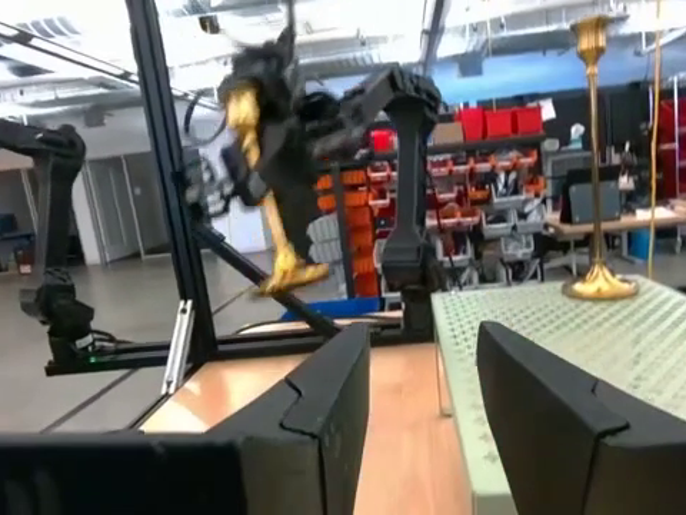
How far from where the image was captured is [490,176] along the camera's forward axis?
2324 millimetres

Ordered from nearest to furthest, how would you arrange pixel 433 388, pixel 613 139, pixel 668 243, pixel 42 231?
pixel 433 388
pixel 42 231
pixel 668 243
pixel 613 139

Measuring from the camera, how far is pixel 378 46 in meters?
4.642

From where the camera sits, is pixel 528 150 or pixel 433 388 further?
pixel 528 150

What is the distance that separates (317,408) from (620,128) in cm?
540.4

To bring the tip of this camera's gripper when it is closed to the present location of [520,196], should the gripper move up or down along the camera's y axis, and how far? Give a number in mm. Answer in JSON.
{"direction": "up", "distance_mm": 324}

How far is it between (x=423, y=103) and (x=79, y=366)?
72.2 cm

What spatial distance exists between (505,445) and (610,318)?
1.059ft

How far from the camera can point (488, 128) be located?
7.705 feet

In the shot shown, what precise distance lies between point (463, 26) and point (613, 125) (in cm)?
180.9

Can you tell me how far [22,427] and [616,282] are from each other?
3.122m

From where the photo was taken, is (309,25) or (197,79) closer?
(309,25)

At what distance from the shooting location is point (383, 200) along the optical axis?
2.714 metres

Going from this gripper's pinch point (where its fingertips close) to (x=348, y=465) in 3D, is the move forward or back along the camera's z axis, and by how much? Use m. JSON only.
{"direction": "back", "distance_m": 0.032}

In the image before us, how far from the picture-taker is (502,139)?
7.601 ft

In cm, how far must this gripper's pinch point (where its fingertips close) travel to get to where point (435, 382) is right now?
51.5

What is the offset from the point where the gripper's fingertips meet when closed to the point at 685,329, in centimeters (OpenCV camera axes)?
(22.3, 3.2, 20.0)

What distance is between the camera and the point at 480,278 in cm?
245.3

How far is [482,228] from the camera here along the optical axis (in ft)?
7.634

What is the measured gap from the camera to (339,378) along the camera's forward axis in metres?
0.075

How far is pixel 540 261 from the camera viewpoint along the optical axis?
245.1cm

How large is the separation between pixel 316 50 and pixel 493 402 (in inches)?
198.73

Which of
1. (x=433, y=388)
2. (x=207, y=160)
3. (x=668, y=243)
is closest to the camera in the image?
(x=207, y=160)

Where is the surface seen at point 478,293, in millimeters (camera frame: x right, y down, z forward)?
(138, 37, 463)

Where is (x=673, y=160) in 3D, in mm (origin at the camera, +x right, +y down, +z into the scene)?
(3111, -909, 4116)

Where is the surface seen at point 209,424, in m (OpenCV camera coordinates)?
(-0.160, 0.201, 0.568)

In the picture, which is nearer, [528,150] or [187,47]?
[528,150]
